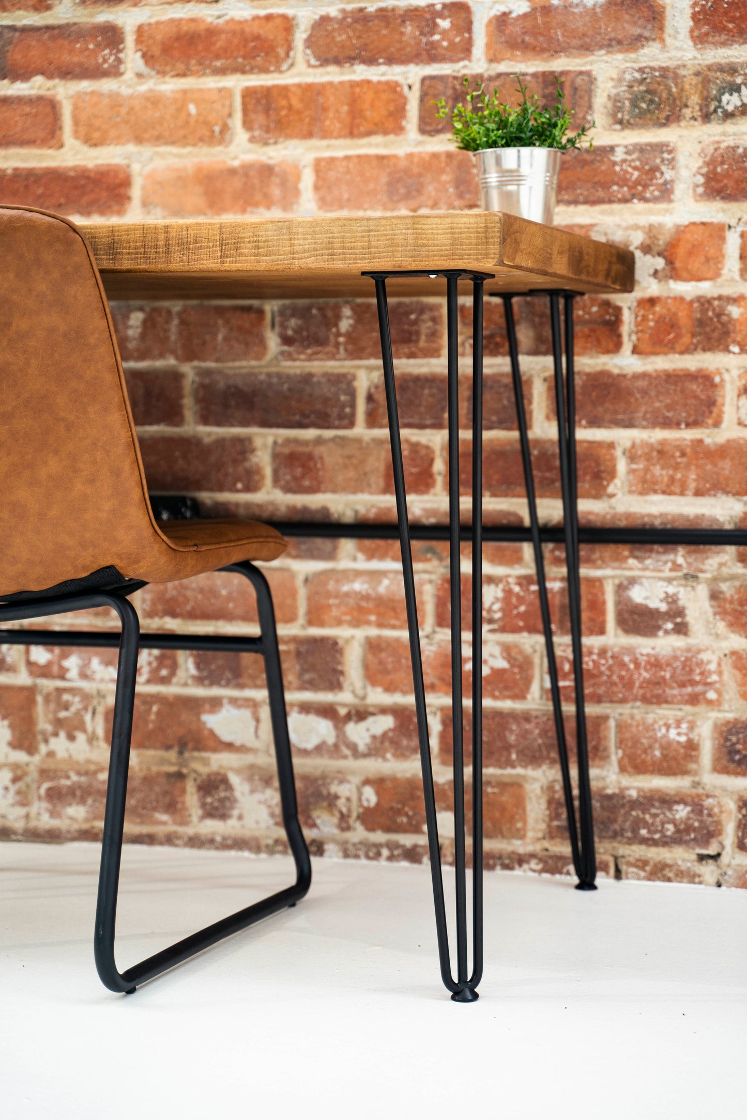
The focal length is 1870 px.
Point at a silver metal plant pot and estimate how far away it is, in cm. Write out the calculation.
Location: (520, 181)
Edge pixels: (477, 167), (555, 192)
Size in pixels = sqrt((555 - 477)^2 + (192 - 167)^2) = 82 px
Real size ≈ 9.4 cm
Depth = focal length * real size / size in pixels = 1870 * 9.4 / 82 = 214.4 cm
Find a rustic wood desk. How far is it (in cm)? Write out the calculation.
Location: (379, 275)
Edge pixels: (345, 218), (580, 885)
Size in pixels = sqrt((580 - 345)^2 + (885 - 218)^2) = 707 px
Real size ≈ 72.2 cm
Depth = focal length * real size / size in pixels = 1870 * 72.2 / 707 = 191.0 cm
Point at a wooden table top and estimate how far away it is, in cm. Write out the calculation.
Location: (345, 257)
Edge pixels: (98, 257), (631, 257)
Size in pixels = 631 - 98 = 533 px
Real size ≈ 54.1 cm
Depth = focal length * real size / size in pixels = 1870 * 54.1 / 533 = 189.8 cm
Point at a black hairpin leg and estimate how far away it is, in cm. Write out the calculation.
Location: (460, 870)
Edge pixels: (449, 271), (460, 999)
Size in pixels = sqrt((460 - 449)^2 + (999 - 271)^2) = 728 px
Real size ≈ 77.0 cm
Depth = focal length * real size / size in pixels = 1870 * 77.0 / 728 = 197.8 cm
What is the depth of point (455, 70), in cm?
237.0
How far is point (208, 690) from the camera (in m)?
2.516
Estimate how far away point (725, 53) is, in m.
2.285
